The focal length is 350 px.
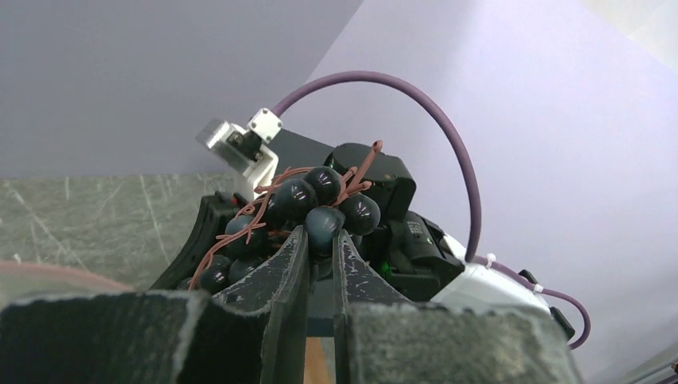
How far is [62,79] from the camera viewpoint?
537 millimetres

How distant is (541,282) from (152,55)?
0.890 metres

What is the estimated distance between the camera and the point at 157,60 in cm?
61.9

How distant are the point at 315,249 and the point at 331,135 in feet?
2.807

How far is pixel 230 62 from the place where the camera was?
2.420 ft

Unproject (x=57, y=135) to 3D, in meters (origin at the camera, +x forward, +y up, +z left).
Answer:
(0.601, 0.103, 0.495)

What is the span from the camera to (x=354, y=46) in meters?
0.891

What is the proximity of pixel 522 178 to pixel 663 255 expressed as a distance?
0.902 feet

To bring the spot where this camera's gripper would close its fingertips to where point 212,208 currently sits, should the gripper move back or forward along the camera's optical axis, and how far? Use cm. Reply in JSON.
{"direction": "forward", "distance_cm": 9.9}

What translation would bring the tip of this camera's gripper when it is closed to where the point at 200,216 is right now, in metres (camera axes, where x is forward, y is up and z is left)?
(0.112, 0.001, 0.099)

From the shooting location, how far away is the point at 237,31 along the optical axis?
688 mm

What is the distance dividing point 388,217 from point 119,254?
56.2 cm

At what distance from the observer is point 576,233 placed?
696 mm

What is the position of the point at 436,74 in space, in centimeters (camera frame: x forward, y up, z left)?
(80.0, 28.0, -23.0)

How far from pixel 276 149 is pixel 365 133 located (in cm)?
32.8

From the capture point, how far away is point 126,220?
0.687m

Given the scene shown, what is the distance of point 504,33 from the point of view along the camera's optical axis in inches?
28.62

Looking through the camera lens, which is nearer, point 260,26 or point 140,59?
point 140,59

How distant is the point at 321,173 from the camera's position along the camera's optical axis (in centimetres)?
15.4

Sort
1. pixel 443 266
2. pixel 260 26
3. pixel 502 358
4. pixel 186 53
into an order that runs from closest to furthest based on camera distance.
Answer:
pixel 502 358 < pixel 443 266 < pixel 186 53 < pixel 260 26

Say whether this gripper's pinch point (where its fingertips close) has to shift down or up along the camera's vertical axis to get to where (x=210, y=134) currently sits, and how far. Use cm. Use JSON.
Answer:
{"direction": "up", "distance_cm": 6.0}

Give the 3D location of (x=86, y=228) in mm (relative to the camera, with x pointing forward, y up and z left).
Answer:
(618, -62, 455)

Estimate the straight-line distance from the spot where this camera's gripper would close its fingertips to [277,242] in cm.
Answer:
2.5

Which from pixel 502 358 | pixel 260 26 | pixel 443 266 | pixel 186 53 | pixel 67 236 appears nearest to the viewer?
pixel 502 358

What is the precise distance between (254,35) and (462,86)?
0.469 meters

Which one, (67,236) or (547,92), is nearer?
(67,236)
